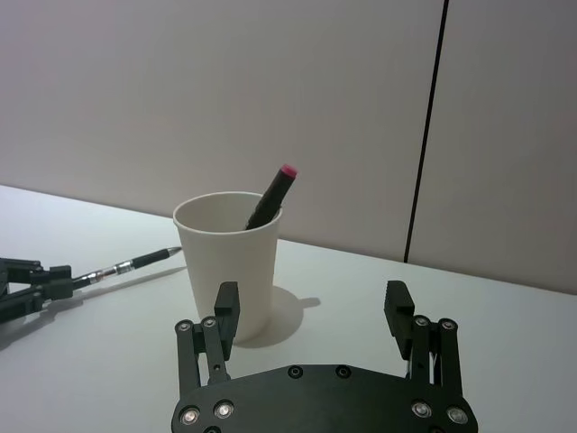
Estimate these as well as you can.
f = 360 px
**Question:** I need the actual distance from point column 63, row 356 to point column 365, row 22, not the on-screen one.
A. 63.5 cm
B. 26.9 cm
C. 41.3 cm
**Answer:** C

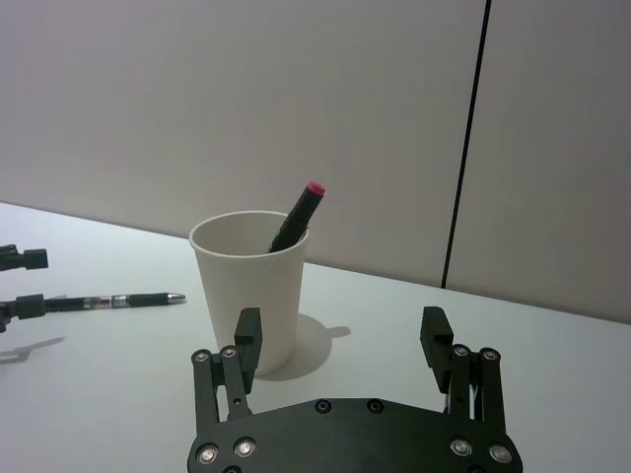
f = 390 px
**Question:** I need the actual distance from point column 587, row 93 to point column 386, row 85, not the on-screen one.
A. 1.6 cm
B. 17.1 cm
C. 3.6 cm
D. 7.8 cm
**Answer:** B

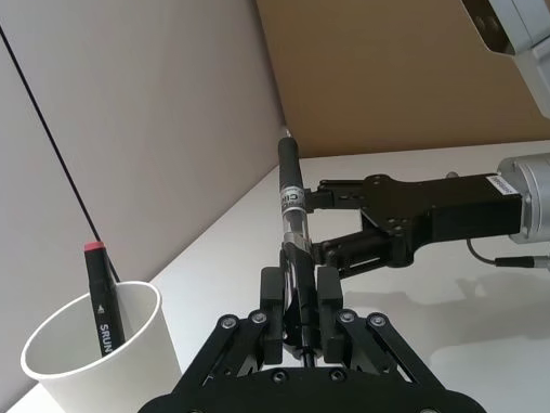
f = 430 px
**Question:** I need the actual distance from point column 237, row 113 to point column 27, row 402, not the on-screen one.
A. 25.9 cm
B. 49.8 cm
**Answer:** B

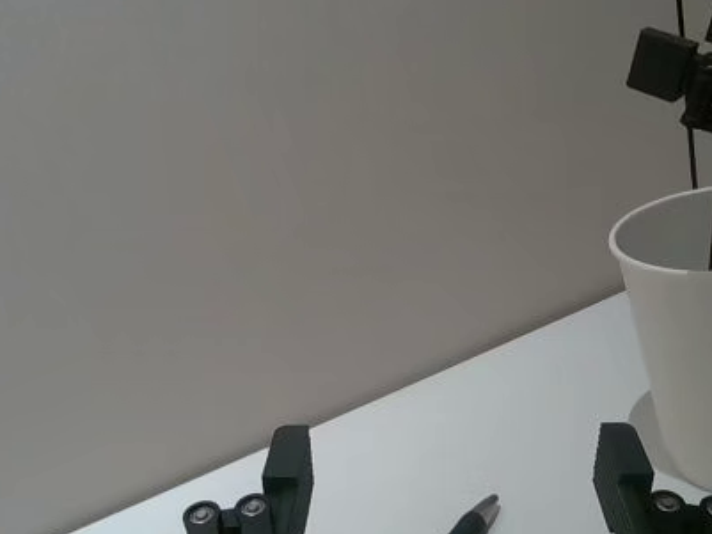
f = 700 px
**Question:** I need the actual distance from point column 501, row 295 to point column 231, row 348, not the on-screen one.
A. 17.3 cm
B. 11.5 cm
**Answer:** A

